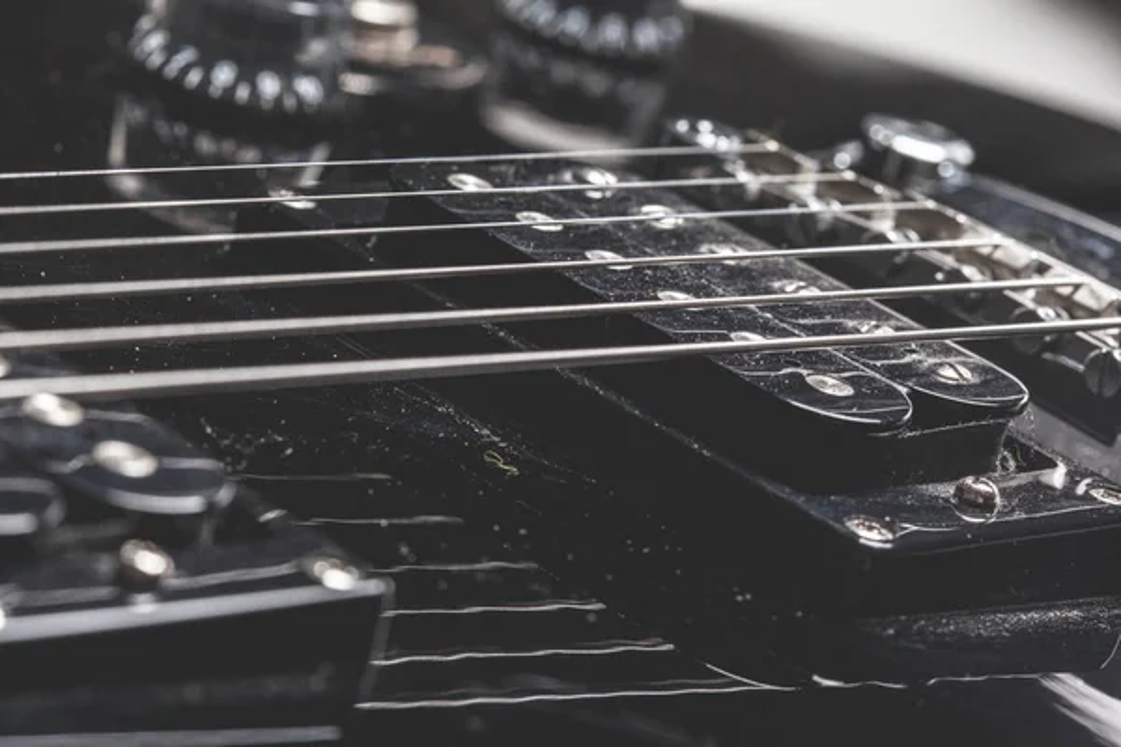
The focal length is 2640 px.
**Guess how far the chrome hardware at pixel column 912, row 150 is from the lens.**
~0.328 m

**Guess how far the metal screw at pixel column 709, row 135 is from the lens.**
~0.315 m

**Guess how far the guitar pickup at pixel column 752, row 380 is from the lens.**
~0.239 m

